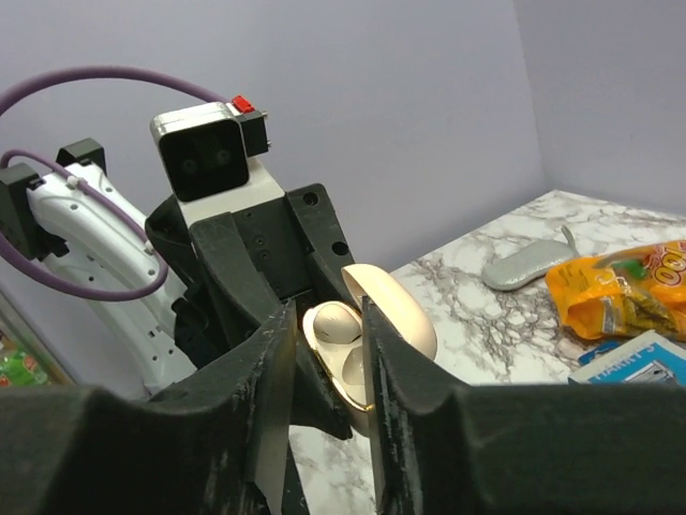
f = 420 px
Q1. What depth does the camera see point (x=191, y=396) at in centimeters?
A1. 7.4 centimetres.

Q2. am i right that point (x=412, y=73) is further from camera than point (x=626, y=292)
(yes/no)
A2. Yes.

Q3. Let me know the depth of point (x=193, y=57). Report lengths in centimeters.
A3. 65.3 centimetres.

